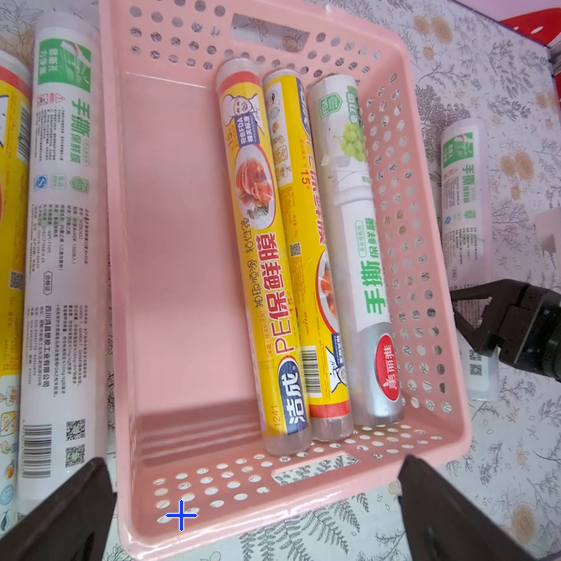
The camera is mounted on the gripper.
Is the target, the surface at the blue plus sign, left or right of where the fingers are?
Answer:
Pretty sure it's left.
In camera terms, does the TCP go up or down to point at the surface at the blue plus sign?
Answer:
Head down to aim at the surface at the blue plus sign.
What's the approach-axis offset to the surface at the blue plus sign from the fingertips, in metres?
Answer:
0.04 meters ahead.
